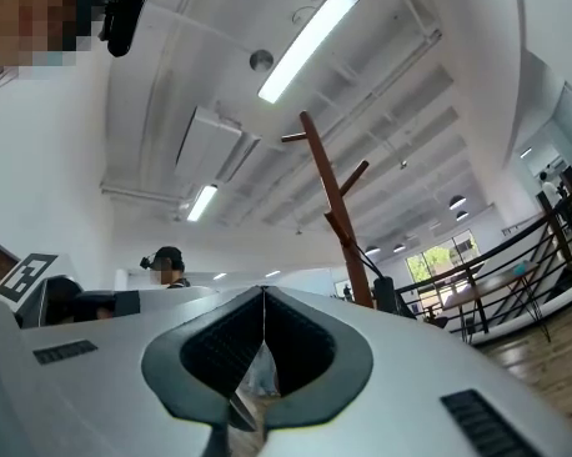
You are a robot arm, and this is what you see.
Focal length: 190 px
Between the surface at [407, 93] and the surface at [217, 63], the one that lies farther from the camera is the surface at [407, 93].
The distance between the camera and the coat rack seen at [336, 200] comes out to 1.3 ft.
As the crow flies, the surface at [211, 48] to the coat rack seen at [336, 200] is 6.1 ft.
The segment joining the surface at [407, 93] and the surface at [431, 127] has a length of 3.8 ft.
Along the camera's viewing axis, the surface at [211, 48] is 3.7 ft out.
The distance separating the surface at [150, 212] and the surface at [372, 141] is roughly 14.7 ft.
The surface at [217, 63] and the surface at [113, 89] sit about 3.5 ft from each other.
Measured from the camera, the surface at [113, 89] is 3.4 ft away.
